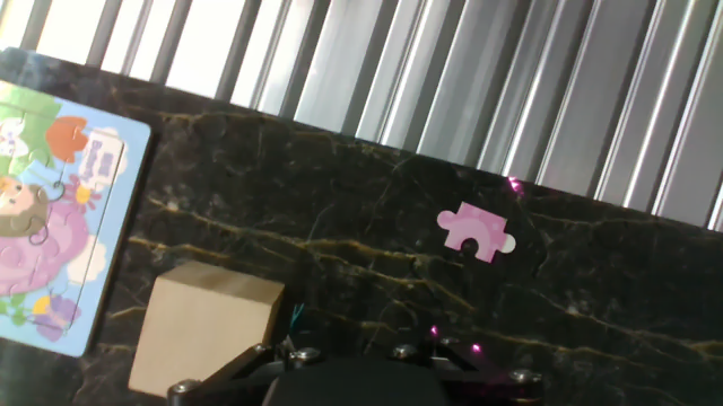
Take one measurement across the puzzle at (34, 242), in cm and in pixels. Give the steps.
Actual span ≈ 14.9 cm
Edge pixels: (6, 338), (76, 103)
Apparent span = √((76 - 6)² + (338 - 103)²) = 245 px
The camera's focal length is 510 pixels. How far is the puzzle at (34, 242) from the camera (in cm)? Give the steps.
Depth = focal length · actual span / apparent span = 510 · 14.9 / 245 = 31.0 cm
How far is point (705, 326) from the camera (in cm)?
33.2
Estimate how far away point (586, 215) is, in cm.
32.8
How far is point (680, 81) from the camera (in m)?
0.33
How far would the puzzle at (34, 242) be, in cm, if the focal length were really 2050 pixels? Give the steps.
Depth = focal length · actual span / apparent span = 2050 · 14.9 / 245 = 124.7 cm
